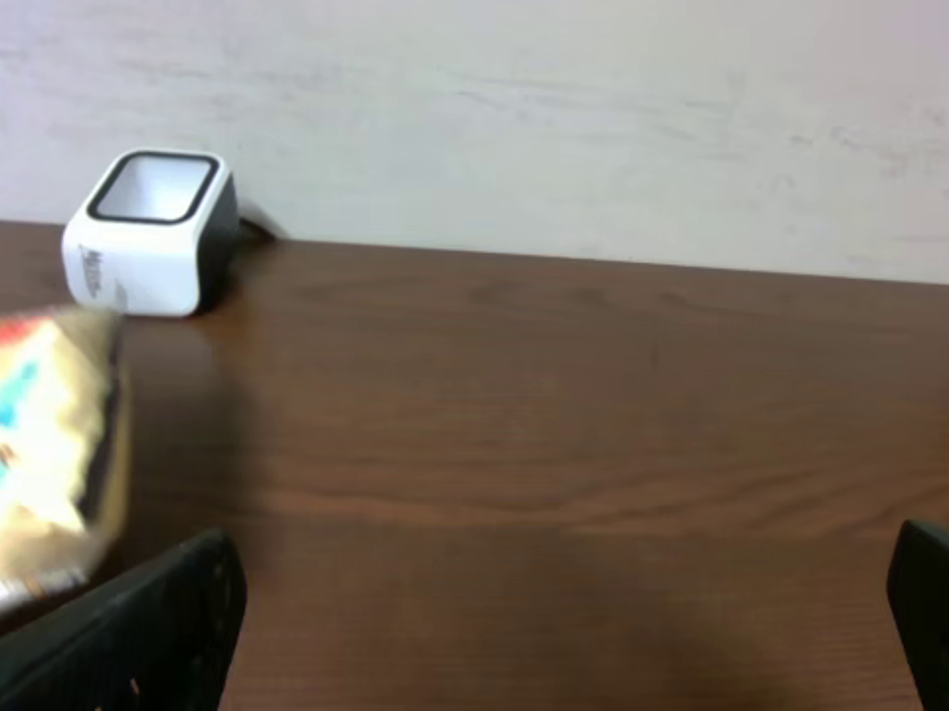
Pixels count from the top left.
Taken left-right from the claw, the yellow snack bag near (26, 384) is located 18.4cm to the left.
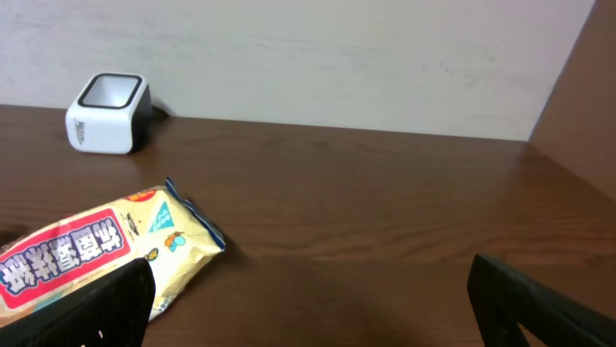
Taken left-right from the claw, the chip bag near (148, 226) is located 13.5cm to the left.
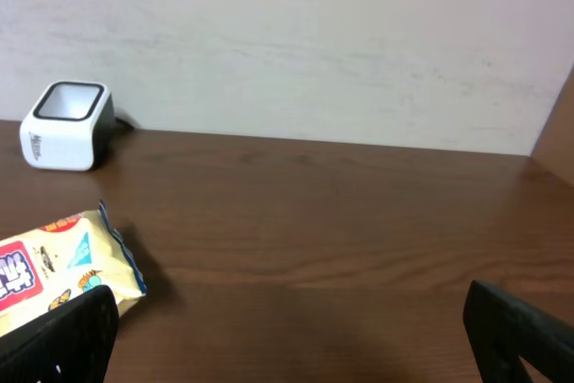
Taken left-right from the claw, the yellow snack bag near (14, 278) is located 18.1cm to the left.
